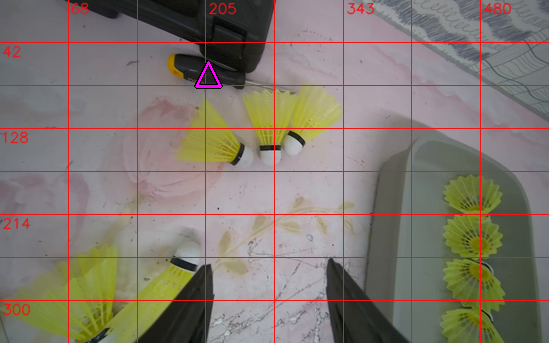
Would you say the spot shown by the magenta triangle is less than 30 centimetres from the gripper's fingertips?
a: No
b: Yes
b
